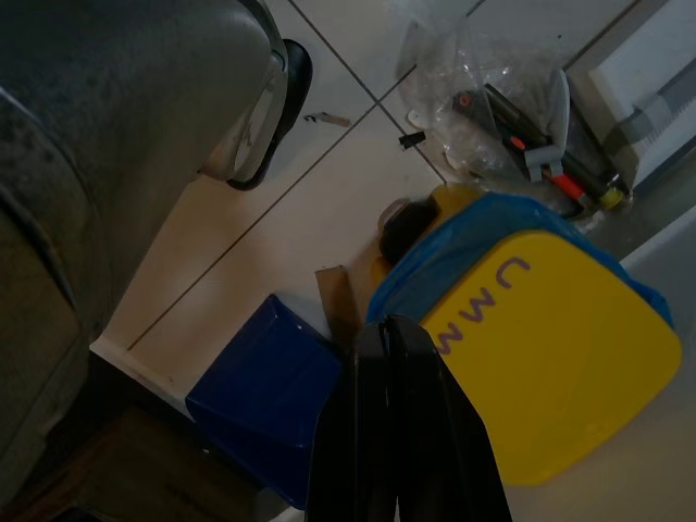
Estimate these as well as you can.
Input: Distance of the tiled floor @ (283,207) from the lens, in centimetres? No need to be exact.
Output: about 67 centimetres
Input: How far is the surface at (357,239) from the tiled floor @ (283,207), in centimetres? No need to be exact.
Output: about 13 centimetres
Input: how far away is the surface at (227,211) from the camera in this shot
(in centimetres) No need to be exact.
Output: about 67 centimetres
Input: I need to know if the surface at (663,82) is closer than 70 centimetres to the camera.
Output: yes
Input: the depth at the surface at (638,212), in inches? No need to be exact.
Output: about 25 inches
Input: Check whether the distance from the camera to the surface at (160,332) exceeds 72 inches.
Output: no
